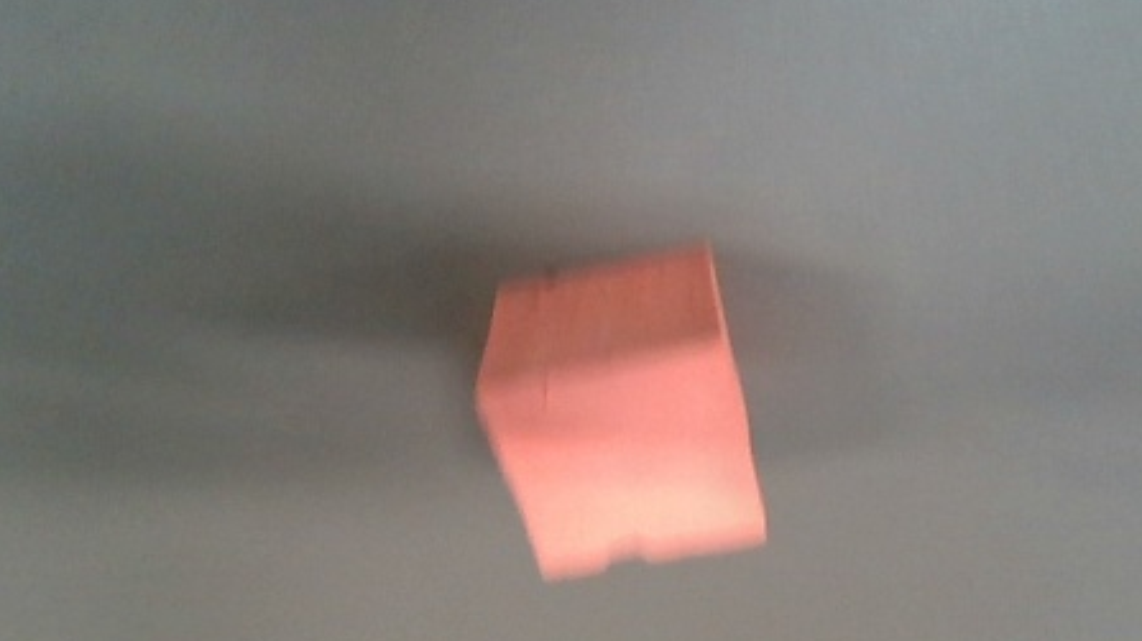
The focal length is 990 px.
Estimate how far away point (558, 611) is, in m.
0.35
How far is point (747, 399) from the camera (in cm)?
30.5
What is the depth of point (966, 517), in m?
0.33
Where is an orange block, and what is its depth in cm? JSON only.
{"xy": [609, 392], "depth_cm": 23.8}
